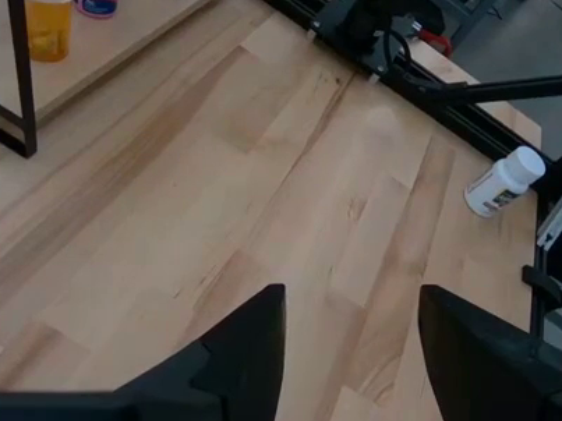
**Question:** Depth of the surface at x=430, y=329 from the viewer?
[a] 0.057 metres
[b] 0.159 metres
[c] 0.095 metres
**Answer:** c

**Question:** The surface at x=430, y=329 to the white bottle at pixel x=502, y=181, how far?
[a] 1.065 metres
[b] 0.734 metres
[c] 1.546 metres
[d] 0.506 metres
**Answer:** d

**Question:** I'd like the distance from the camera to the white bottle at pixel x=502, y=181.
[a] 0.988 metres
[b] 0.536 metres
**Answer:** b

**Question:** Distance from camera to the surface at x=98, y=62 minus distance to the surface at x=84, y=264: what is it?
[a] 0.084 metres
[b] 0.057 metres
**Answer:** b

**Question:** which is deeper the surface at x=219, y=155 or the surface at x=7, y=55
[a] the surface at x=7, y=55
[b] the surface at x=219, y=155
**Answer:** b

**Question:** i need the depth for the surface at x=290, y=273
[a] 0.959 metres
[b] 0.423 metres
[c] 0.637 metres
**Answer:** b

